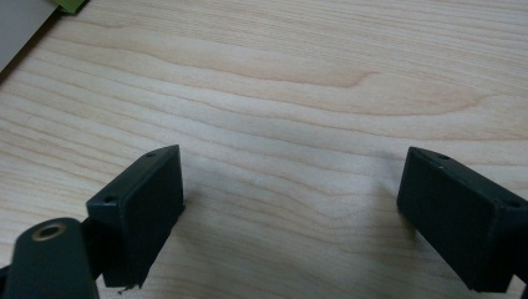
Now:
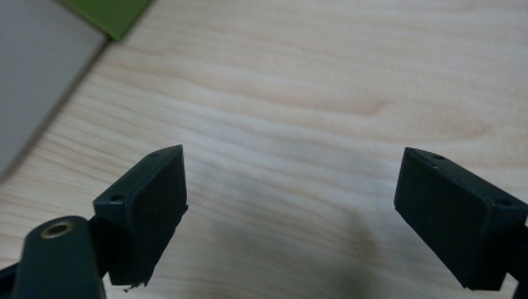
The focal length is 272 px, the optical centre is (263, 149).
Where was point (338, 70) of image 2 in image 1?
[316, 40]
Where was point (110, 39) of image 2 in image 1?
[62, 12]
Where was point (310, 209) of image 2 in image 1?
[283, 192]
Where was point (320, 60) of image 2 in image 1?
[296, 30]
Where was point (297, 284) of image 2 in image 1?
[265, 278]
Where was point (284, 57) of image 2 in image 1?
[256, 28]
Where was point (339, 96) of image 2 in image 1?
[317, 68]
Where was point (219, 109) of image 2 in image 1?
[182, 84]
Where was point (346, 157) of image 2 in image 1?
[324, 134]
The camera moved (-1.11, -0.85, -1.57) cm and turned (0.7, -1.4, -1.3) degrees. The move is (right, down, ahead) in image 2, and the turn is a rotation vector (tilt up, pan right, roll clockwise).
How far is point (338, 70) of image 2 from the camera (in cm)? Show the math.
In image 1: (316, 40)
Lens distortion: small
Corrected for the turn = (316, 40) rotated by (-0.7, 1.4, 1.3) degrees = (325, 45)
Parallax in y = 45 - 70 = -25 px
Pixels from centre = 45 - 149 = -104 px
Depth = (focal length · move down - pixels from centre · move ahead) / parallax = (272 · (-0.85) - (-104) · (-1.57)) / (-25) = (-231.2 - 163.28) / (-25) = -394.48 / (-25) = 15.8 cm
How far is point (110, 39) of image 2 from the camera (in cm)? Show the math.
In image 1: (62, 12)
Lens distortion: small
Corrected for the turn = (62, 12) rotated by (-0.7, 1.4, 1.3) degrees = (76, 14)
Parallax in x = 76 - 110 = -34 px
Pixels from centre = 76 - 263 = -187 px
Depth = (focal length · move right - pixels from centre · move ahead) / parallax = (272 · (-1.11) - (-187) · (-1.57)) / (-34) = (-301.92 - 293.59) / (-34) = -595.51 / (-34) = 17.5 cm
